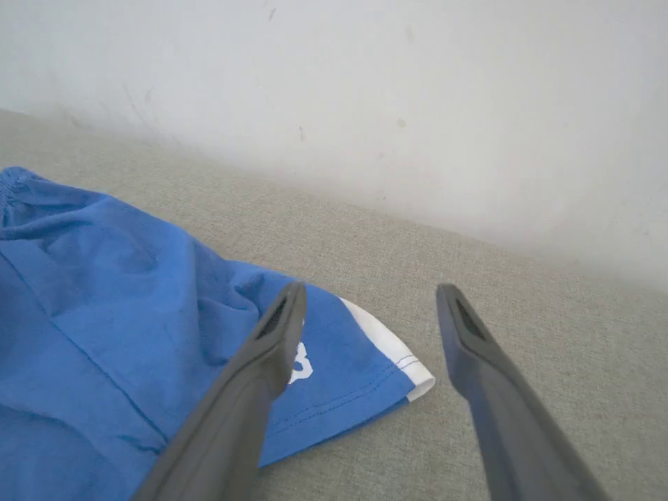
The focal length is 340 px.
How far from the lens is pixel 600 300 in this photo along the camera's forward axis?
11.23 inches

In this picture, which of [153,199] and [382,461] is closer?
[382,461]

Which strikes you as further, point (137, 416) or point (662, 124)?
point (662, 124)

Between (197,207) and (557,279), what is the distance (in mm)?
336

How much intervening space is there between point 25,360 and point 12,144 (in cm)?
33.8

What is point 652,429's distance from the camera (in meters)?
0.20

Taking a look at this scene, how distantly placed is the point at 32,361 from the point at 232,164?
1.318 feet

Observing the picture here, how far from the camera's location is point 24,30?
496mm

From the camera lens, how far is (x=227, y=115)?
46.9cm

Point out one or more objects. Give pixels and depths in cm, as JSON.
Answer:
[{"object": "garment", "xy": [67, 312], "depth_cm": 18.9}]

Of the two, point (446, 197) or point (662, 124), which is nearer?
point (662, 124)

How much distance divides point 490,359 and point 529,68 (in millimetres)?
330

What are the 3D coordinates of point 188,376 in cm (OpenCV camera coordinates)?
(-6.6, 5.8, 16.4)

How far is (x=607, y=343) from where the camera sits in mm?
249

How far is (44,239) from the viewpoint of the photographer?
223 mm

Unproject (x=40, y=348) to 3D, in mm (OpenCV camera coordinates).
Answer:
(-138, 46, 172)

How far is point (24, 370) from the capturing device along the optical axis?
16.4 centimetres

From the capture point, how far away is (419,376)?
0.659ft
